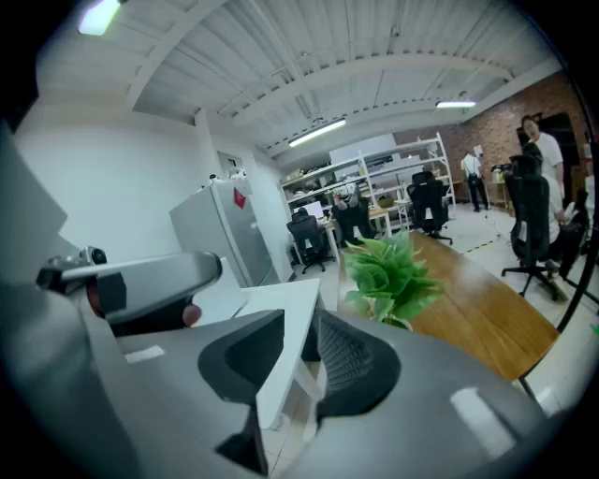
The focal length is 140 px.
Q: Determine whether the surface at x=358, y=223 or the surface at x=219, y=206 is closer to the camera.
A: surface at x=219, y=206
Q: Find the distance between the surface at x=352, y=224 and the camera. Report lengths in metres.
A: 1.850
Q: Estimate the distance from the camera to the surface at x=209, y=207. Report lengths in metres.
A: 0.849
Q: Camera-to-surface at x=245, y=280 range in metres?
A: 0.964
